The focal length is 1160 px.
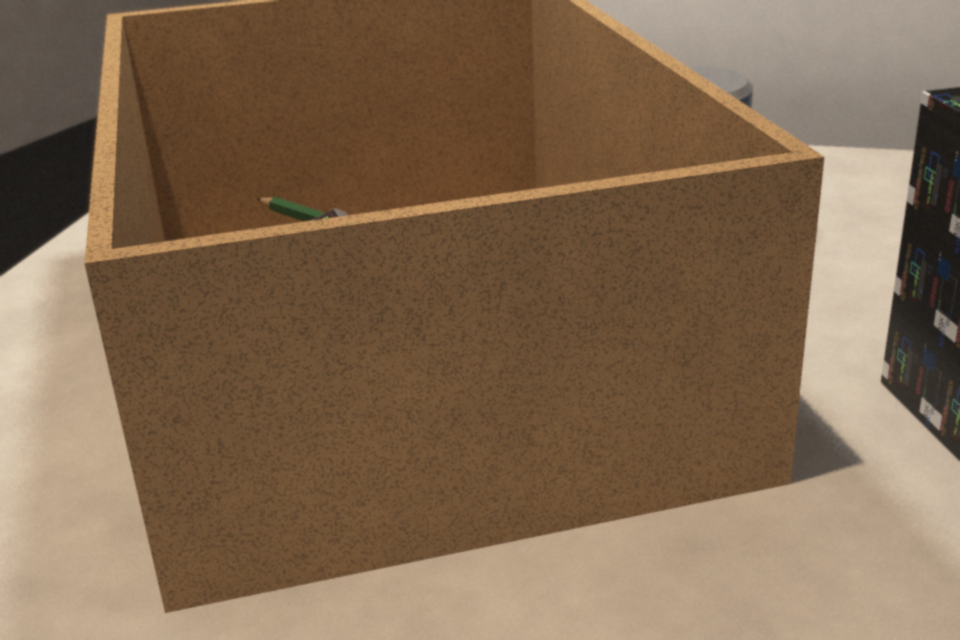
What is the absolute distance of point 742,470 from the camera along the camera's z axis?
21.82 inches

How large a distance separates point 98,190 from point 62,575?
18.0 centimetres

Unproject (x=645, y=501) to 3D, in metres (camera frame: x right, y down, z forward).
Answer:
(0.078, 0.086, 0.547)

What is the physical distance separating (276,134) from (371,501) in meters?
0.392

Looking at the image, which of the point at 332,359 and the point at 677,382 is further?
the point at 677,382

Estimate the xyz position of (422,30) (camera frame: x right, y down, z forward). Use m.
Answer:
(-0.041, -0.204, 0.815)

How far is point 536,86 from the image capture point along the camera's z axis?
0.849m

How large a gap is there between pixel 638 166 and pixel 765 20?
1.458 feet

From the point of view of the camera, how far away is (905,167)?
0.919 meters

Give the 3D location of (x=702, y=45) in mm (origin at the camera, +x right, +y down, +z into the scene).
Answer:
(206, -254, 1068)

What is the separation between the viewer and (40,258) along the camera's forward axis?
2.751ft

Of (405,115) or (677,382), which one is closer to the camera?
(677,382)

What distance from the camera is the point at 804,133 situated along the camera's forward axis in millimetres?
1082

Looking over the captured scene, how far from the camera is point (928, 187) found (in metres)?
0.569

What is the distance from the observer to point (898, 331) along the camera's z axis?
61.6 centimetres

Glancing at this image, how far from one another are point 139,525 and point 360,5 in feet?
1.322

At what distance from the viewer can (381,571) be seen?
1.717 ft

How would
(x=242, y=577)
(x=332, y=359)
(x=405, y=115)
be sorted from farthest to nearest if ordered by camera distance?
(x=405, y=115) > (x=242, y=577) > (x=332, y=359)

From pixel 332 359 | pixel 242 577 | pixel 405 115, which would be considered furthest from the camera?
pixel 405 115

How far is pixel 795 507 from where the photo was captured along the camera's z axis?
0.551m

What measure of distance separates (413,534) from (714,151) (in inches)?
9.27

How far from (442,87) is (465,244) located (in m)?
0.402

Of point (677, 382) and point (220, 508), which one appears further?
point (677, 382)
